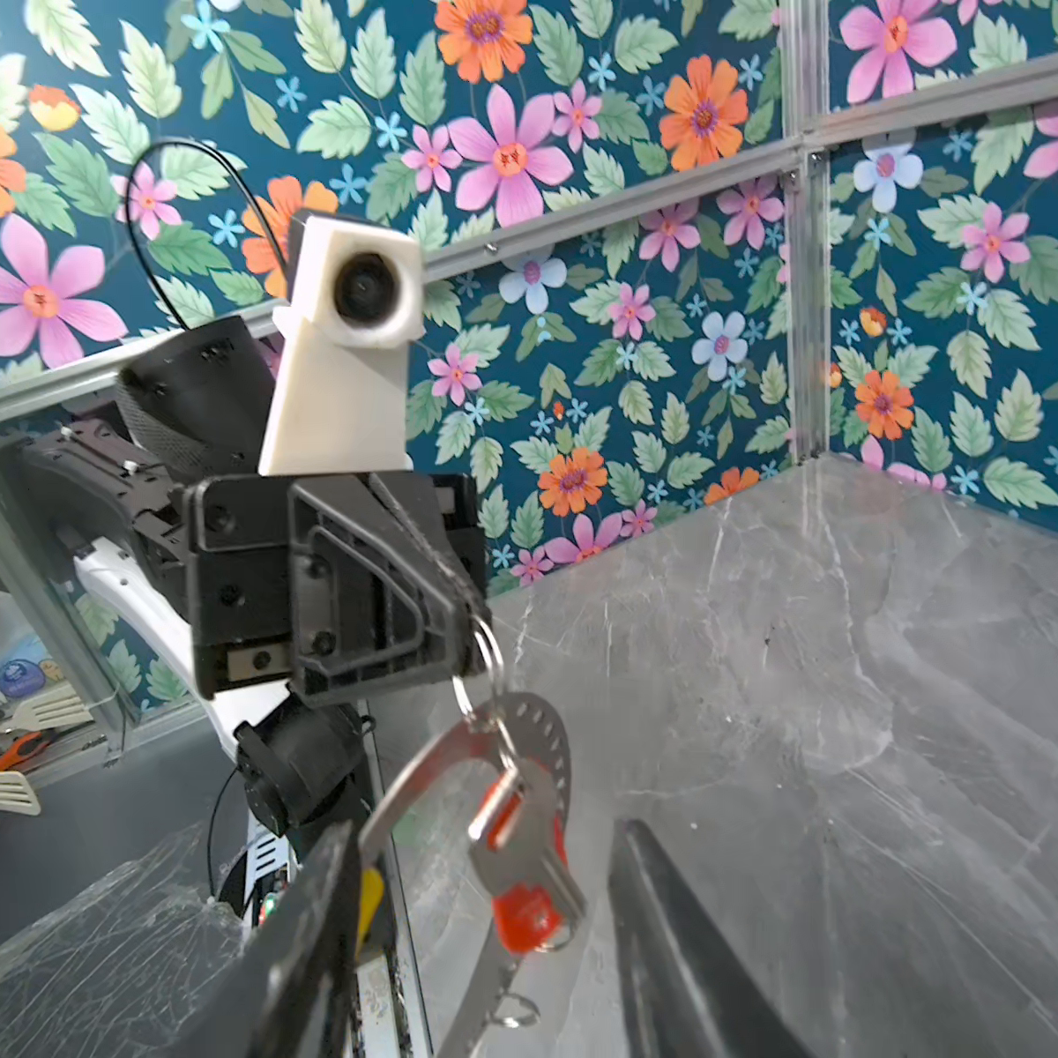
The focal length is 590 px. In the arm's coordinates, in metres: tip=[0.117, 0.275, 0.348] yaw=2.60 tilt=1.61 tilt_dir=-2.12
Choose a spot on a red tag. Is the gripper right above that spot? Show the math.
Red tag: at (519, 871)
Where the gripper would land: below the image
Offset right in the image ≈ 0.001 m
Offset up in the image ≈ 0.022 m
Image right, in the arm's axes = (cos(yaw), sin(yaw)) = (cos(2.60), sin(2.60)) = (-0.857, 0.516)
Image up, in the arm's axes = (-sin(yaw), cos(yaw)) = (-0.516, -0.857)
Move = offset right × image right + offset up × image up = 0.001 × (-0.857, 0.516) + 0.022 × (-0.516, -0.857) = (-0.012, -0.018) m
Target = tip + move = (0.117, 0.275) + (-0.012, -0.018) = (0.105, 0.257) m
Length of the move = √((-0.012)² + (-0.018)²) = 0.022 m
Lined up (within 0.02 m)? 0.022 ≥ 0.02, so no
